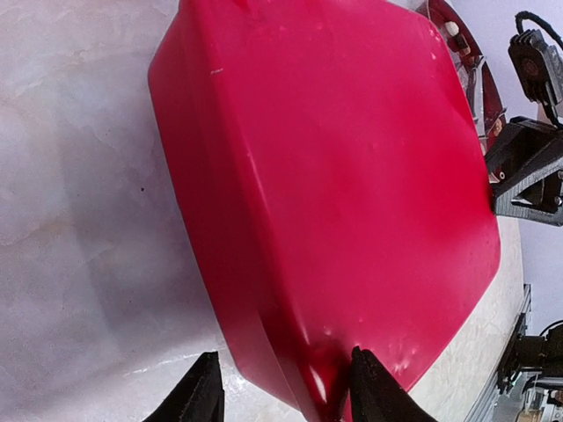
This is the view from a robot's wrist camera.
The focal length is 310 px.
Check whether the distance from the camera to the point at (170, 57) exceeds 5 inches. no
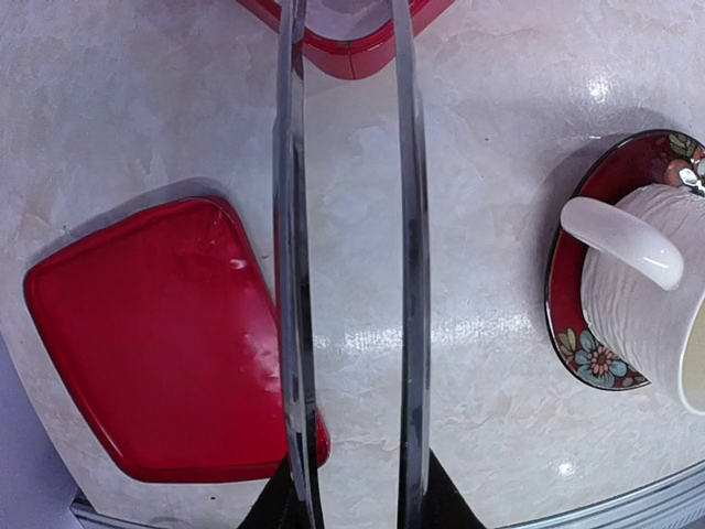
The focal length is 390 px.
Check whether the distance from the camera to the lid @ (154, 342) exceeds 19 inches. no
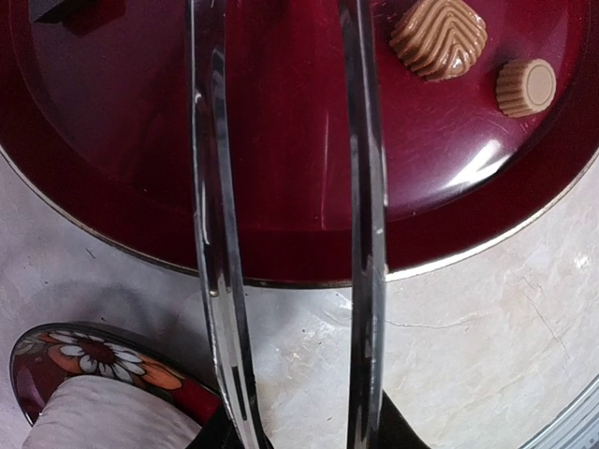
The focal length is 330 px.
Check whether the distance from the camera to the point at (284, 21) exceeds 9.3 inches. no
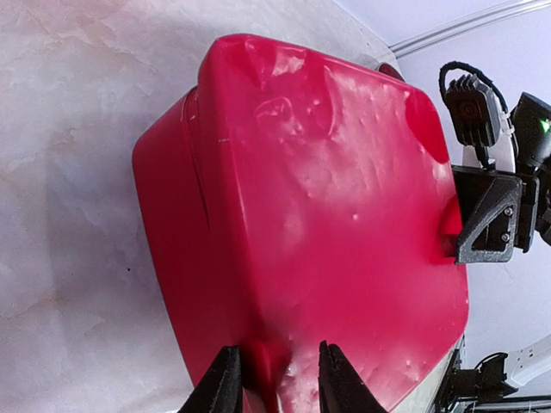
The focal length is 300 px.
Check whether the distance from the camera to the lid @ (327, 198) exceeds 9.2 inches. no
